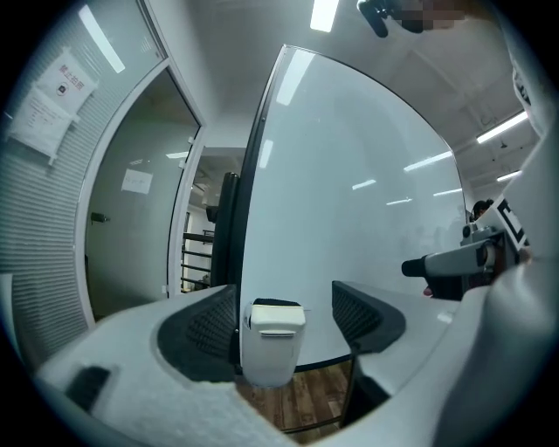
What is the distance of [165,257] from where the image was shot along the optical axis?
112.0 centimetres

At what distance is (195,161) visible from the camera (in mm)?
1319

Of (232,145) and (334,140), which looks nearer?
(334,140)

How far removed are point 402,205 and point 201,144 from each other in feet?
6.351

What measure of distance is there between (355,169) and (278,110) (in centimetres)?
18.0

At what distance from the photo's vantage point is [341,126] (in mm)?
220

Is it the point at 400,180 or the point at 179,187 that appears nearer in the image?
the point at 400,180

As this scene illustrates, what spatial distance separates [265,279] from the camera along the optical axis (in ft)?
0.558

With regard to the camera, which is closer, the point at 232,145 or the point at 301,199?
the point at 301,199

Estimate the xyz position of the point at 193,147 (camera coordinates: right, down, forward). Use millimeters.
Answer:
(-1059, -898, 1274)

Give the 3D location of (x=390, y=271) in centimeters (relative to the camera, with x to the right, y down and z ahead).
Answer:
(22.0, 10.0, 21.3)

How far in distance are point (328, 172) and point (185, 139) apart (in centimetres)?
172.8

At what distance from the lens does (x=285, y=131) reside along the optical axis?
0.642 ft

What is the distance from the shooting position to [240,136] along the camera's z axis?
1.493 meters

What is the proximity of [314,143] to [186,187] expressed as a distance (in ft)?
5.146

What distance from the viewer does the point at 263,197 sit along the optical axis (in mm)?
180

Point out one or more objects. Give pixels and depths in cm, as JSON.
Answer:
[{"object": "box", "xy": [272, 345], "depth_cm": 10.0}]

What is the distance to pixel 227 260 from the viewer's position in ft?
0.512
